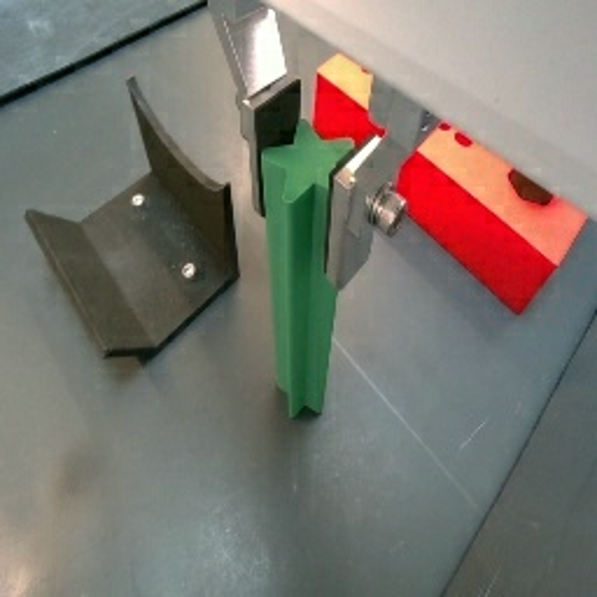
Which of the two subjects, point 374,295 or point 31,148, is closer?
point 374,295

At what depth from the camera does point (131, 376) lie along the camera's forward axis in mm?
256

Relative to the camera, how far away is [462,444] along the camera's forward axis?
0.795 ft

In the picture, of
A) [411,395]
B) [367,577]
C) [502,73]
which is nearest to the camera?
[502,73]

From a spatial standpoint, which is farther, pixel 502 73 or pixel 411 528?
pixel 411 528

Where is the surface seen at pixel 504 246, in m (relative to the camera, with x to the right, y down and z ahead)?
(0.158, -0.029, 0.268)

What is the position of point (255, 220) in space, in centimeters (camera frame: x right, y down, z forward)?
(-3.2, -5.1, 31.9)

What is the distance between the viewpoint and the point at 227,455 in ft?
0.771

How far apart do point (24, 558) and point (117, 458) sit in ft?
0.197

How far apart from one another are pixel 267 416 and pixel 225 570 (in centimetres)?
7.3

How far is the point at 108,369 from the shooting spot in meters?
0.257

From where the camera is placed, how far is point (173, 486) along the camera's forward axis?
0.742ft

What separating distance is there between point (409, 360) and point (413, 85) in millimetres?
214

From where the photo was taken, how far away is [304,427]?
24.4cm

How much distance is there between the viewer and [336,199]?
0.370ft

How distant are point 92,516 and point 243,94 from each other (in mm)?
205

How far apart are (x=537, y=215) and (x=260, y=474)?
0.240 meters

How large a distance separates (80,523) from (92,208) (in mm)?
197

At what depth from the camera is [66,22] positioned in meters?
0.394

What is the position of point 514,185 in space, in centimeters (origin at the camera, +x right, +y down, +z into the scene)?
(16.9, -6.4, 27.3)

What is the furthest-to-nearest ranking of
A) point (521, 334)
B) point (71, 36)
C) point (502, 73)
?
point (71, 36)
point (521, 334)
point (502, 73)

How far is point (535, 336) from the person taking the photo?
0.278 meters

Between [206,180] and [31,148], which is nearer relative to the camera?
[206,180]
